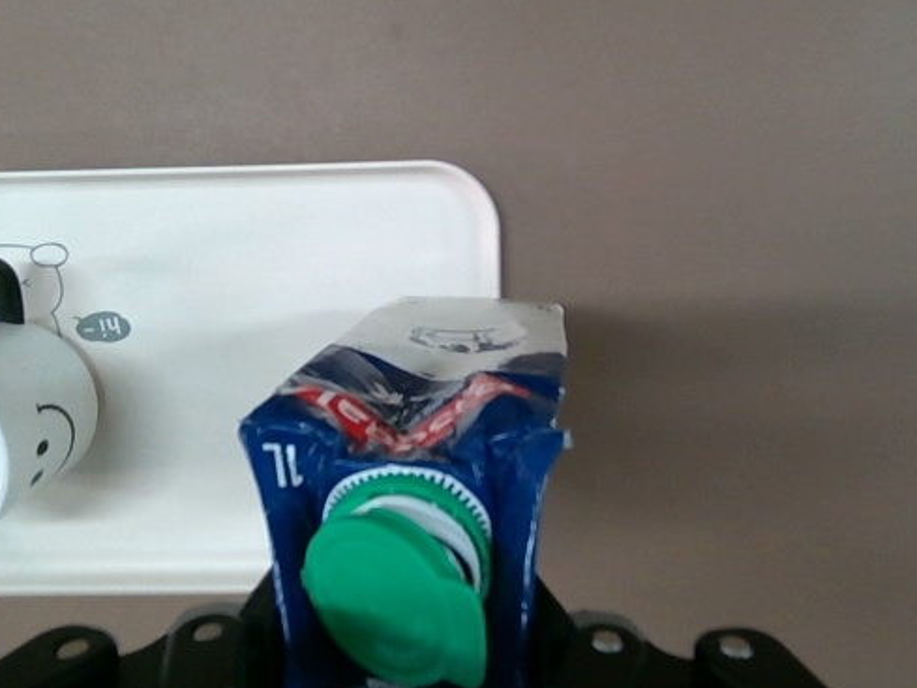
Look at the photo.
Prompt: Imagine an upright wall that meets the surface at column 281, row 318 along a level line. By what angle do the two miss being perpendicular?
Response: 1 deg.

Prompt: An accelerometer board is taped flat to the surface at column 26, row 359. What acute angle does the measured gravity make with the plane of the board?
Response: 3 deg.

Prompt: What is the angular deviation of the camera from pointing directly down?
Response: 12 deg.

